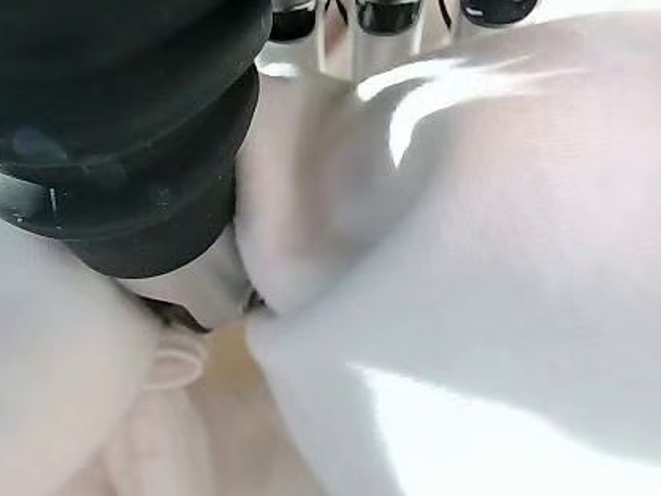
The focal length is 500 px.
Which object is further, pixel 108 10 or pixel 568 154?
pixel 568 154

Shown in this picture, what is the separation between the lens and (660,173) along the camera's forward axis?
0.075 metres

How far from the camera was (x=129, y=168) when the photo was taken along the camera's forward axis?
6.4 cm

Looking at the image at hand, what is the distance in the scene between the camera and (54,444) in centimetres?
8.2

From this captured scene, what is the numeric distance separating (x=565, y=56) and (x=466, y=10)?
0.201ft

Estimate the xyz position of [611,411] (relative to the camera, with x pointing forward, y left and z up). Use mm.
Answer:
(79, -42, -25)

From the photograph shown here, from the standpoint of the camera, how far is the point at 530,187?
2.99 inches

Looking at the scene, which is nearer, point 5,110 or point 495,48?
point 5,110

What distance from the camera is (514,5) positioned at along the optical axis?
0.128 m

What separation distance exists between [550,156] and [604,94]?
0.012m

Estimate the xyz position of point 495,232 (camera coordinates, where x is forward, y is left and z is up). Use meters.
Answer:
(0.078, -0.025, 0.002)

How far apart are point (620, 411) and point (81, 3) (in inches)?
3.43

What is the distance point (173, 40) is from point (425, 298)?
52mm

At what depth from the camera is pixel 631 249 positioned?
0.252 ft

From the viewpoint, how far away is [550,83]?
0.078 meters

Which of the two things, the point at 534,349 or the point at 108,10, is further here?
the point at 534,349

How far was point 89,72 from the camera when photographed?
0.162 feet

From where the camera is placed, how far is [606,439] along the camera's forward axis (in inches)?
3.16

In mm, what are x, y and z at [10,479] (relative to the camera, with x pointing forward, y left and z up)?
(80, 54, -39)

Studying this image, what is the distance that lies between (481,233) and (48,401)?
7.6 cm
